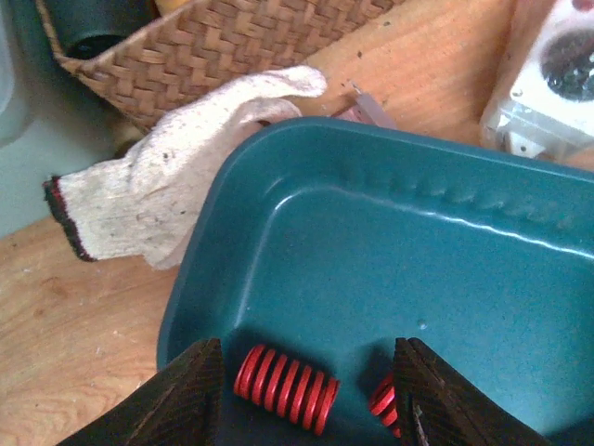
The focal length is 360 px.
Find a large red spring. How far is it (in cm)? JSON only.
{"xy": [298, 392], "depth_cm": 18.4}
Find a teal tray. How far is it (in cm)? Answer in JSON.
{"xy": [345, 237], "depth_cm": 22.7}
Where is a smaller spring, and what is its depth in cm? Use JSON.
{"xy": [382, 403], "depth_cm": 17.9}
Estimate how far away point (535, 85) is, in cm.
19.3
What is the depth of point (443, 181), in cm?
19.2
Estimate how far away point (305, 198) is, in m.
0.23
